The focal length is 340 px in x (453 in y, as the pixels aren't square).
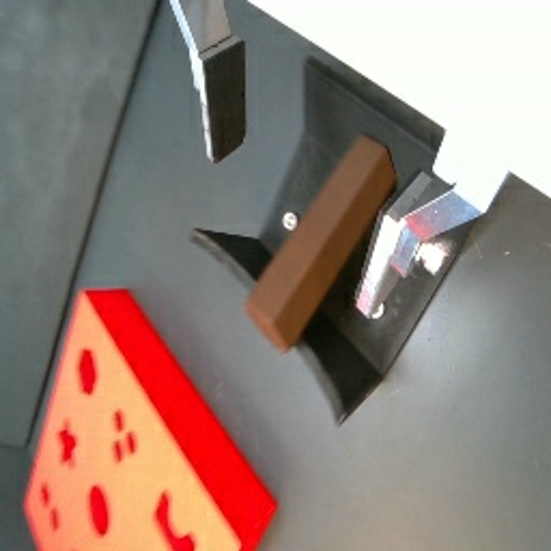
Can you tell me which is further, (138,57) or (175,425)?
(138,57)

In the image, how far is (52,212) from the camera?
381 millimetres

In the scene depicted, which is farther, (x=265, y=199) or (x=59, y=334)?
(x=59, y=334)

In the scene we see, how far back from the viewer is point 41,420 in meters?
0.468

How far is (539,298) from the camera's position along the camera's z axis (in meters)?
0.175

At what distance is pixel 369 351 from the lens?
0.216 meters

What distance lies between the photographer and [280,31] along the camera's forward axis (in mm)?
260

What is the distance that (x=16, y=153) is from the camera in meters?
0.355

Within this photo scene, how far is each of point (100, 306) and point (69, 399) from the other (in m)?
0.081

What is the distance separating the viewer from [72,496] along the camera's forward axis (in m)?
0.331

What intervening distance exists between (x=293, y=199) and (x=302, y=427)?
12.6 centimetres

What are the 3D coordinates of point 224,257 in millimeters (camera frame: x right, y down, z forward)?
(-27, -10, 208)

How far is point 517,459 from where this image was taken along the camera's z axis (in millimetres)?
180

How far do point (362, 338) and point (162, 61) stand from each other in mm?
278

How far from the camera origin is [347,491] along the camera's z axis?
9.07 inches

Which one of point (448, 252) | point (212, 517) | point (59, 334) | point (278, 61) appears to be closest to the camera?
point (448, 252)

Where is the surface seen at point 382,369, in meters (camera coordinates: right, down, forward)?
(0.071, 0.043, 0.212)

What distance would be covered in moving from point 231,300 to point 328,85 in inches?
5.81

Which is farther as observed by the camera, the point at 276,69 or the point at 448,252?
the point at 276,69

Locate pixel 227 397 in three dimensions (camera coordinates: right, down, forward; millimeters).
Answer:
(-36, 76, 288)

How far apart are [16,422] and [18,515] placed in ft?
0.298

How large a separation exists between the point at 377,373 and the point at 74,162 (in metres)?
0.351

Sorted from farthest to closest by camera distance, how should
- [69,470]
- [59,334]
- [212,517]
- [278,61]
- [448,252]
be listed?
1. [59,334]
2. [69,470]
3. [278,61]
4. [212,517]
5. [448,252]
